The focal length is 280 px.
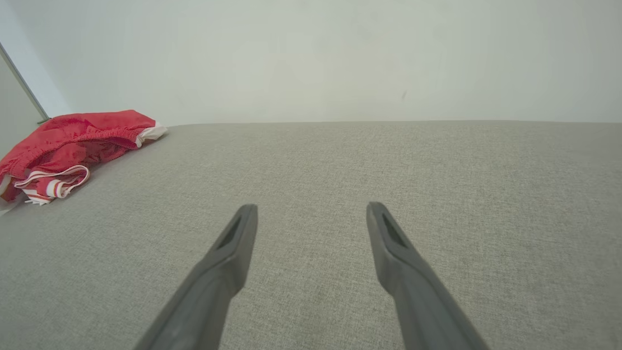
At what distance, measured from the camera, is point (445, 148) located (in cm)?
30.8

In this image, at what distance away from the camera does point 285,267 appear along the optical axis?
203 millimetres

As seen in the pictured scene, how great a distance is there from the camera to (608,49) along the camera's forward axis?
39.6 centimetres

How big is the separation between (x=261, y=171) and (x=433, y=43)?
0.392 m

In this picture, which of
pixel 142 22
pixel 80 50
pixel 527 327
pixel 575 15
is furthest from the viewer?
pixel 80 50

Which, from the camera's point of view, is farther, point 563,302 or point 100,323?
point 100,323

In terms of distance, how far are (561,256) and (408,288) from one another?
0.168 metres

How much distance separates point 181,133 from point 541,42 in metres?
0.647

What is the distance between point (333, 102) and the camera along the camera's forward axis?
0.619 m

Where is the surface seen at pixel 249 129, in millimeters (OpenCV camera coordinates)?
(-107, -79, 493)

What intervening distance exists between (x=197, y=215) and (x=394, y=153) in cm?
22.3

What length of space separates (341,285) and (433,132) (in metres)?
0.257

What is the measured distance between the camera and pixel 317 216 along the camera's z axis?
0.790 ft

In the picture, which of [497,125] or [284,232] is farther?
[497,125]

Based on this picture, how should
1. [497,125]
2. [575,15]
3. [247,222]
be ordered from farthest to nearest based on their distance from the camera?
[575,15] → [497,125] → [247,222]

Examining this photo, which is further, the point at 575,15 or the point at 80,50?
the point at 80,50

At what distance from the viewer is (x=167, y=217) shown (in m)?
0.292

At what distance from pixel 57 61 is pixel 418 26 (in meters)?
1.084

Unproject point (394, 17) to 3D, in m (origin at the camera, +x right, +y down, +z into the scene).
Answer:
(0.146, -0.274, 0.500)

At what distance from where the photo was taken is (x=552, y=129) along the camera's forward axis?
1.024 feet

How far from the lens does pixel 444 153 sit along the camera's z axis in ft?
0.978

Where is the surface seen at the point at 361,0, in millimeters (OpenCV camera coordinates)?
(90, -306, 509)

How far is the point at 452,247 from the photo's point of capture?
186 millimetres
